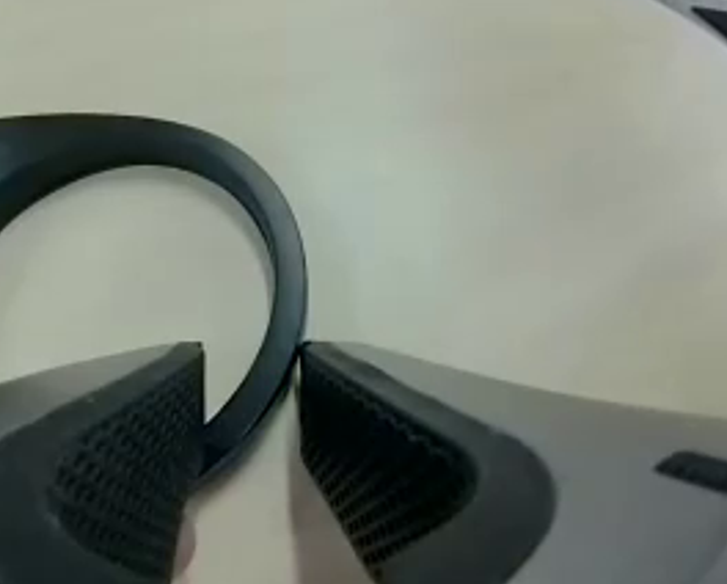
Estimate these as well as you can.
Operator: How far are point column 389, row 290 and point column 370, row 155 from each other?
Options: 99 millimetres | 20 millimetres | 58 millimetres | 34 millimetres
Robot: 58 millimetres
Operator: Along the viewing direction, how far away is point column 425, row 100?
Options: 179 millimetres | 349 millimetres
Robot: 179 millimetres
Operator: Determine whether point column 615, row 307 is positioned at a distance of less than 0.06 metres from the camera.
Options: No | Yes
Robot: No
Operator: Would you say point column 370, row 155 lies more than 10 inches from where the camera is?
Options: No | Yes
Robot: No
